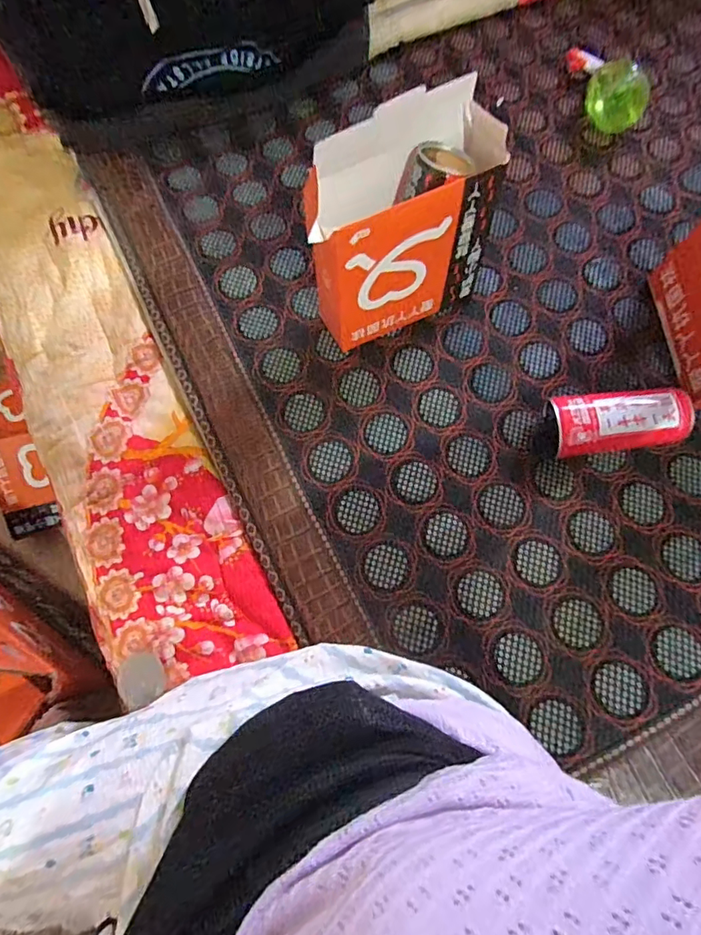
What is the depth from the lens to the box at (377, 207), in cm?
56.6
